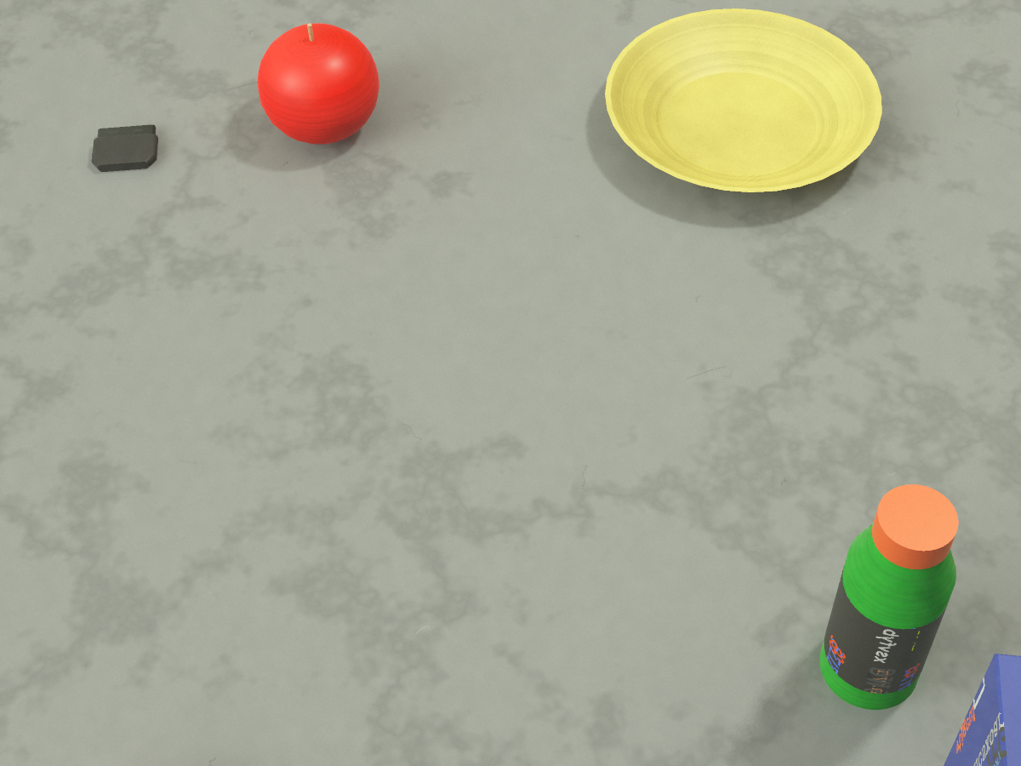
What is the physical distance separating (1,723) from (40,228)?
0.980 feet

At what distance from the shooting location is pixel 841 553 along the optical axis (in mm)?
712

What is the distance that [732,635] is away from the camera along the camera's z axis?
2.253 ft

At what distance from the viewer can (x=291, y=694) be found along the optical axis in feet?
2.210

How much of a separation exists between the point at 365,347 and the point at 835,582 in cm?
26.3

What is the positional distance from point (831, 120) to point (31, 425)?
466 mm

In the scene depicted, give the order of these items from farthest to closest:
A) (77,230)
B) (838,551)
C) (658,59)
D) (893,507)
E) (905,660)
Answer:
(658,59), (77,230), (838,551), (905,660), (893,507)

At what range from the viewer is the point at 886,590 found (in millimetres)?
597

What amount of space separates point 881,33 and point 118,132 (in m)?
0.457

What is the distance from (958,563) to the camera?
0.707 meters

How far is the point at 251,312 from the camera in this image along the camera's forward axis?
2.662ft

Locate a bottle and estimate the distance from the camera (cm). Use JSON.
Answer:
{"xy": [891, 599], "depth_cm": 59.8}

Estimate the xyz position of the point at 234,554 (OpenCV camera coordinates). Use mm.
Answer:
(-128, 79, 719)

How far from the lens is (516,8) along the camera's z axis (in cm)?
96.3

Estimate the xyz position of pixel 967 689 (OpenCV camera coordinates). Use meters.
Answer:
(0.196, 0.132, 0.668)

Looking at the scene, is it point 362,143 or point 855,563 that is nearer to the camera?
point 855,563

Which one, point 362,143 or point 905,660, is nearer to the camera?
point 905,660

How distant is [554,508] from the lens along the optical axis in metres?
0.731
